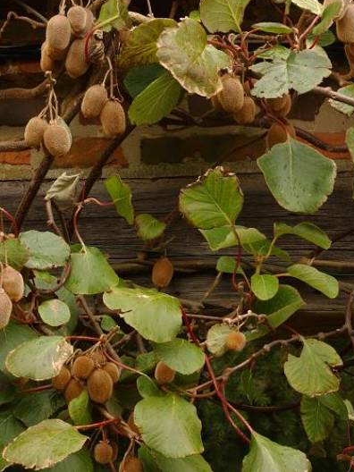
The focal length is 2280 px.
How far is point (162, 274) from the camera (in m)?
3.71
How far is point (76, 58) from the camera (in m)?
3.53
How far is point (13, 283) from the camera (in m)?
3.36
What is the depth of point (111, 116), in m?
3.53
